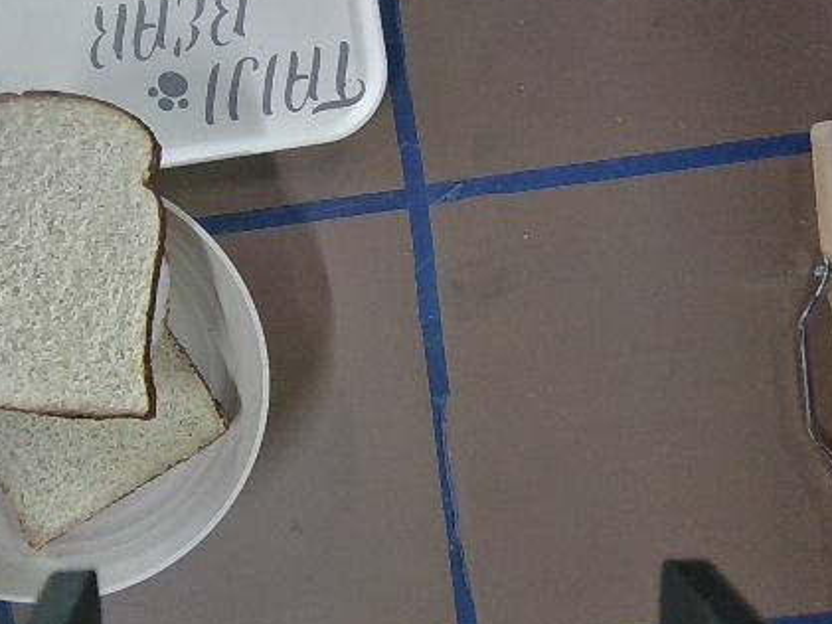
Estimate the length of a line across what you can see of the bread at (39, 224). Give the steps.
Physical span ~ 13.2 cm
Edge pixels: (22, 409), (52, 93)
Apparent span = sqrt((52 - 22)**2 + (409 - 93)**2) = 317 px
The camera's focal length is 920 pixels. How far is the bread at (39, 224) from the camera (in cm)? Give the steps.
Distance = focal length * physical span / apparent span = 920 * 13.2 / 317 = 38.3 cm
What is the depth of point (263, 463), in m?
0.476
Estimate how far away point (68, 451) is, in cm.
44.8
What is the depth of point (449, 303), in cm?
46.0
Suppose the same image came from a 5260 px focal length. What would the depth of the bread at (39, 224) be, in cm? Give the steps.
Distance = focal length * physical span / apparent span = 5260 * 13.2 / 317 = 219.0 cm
